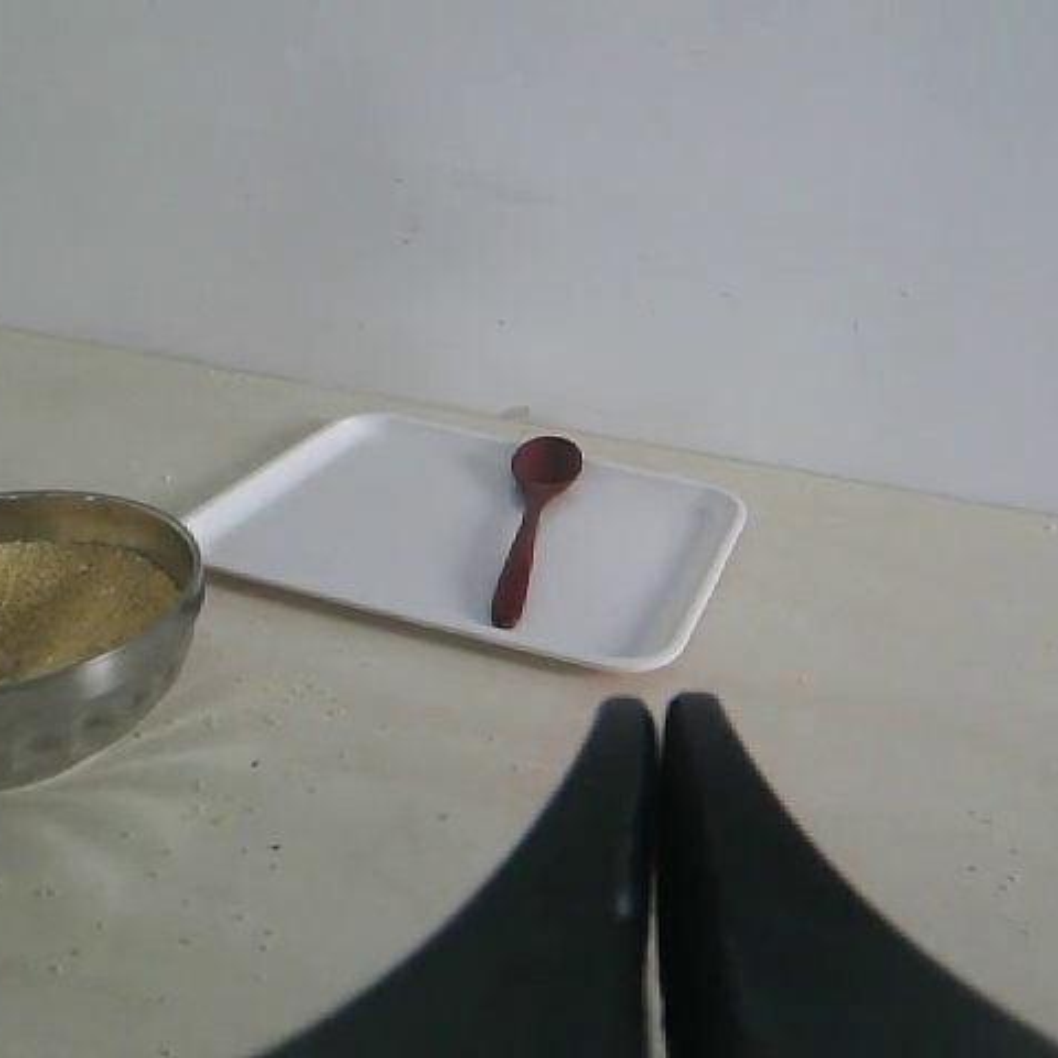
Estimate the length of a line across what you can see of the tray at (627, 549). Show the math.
Actual size ≈ 26.4 cm
Edges: (238, 482), (713, 590)
Size in the image = √((713 - 238)² + (590 - 482)²) = 487 px
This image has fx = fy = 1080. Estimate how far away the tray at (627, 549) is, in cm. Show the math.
Depth = focal length × actual size / size in the image = 1080 × 26.4 / 487 = 58.5 cm
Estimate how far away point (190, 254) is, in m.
0.730
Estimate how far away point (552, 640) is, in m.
0.506
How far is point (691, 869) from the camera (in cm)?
8.7
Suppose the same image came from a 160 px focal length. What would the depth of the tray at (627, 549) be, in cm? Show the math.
Depth = focal length × actual size / size in the image = 160 × 26.4 / 487 = 8.7 cm
